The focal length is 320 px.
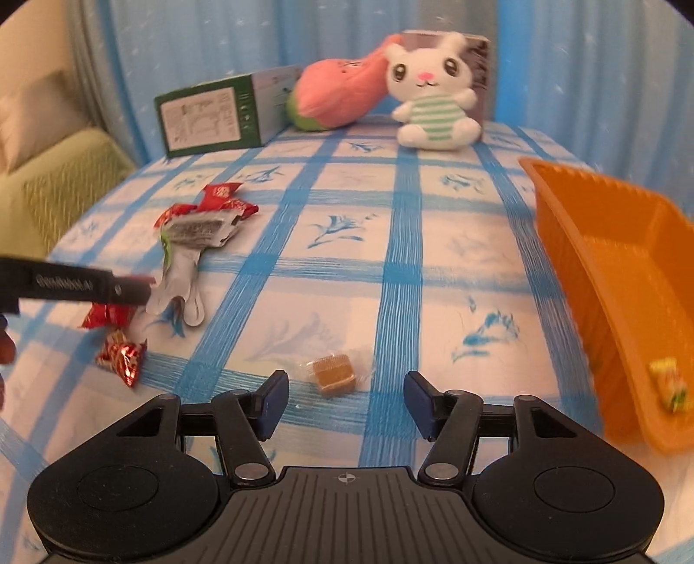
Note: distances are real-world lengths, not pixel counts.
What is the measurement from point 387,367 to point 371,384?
15mm

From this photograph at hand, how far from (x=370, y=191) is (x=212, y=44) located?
848 millimetres

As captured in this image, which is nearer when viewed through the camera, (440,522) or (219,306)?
(440,522)

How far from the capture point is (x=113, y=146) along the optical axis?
0.971 meters

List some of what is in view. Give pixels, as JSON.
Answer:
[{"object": "small clear-wrapped brown candy", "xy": [334, 369]}, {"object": "orange basket", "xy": [607, 277]}]

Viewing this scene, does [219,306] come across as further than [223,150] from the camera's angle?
No

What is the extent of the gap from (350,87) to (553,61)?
0.479 metres

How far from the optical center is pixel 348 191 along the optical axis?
337 mm

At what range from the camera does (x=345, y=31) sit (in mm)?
586

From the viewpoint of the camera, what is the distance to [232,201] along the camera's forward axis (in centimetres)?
30.8

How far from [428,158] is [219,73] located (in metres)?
0.784

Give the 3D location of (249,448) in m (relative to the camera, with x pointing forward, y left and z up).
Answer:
(0.065, 0.021, -0.033)

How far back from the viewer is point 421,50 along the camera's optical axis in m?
0.356

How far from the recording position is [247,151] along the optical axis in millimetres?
470

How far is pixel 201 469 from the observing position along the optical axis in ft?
0.178

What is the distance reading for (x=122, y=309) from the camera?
7.92 inches

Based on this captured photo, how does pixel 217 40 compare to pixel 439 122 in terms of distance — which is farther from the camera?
pixel 217 40

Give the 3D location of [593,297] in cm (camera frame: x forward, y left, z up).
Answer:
(15.3, -14.8, 0.2)
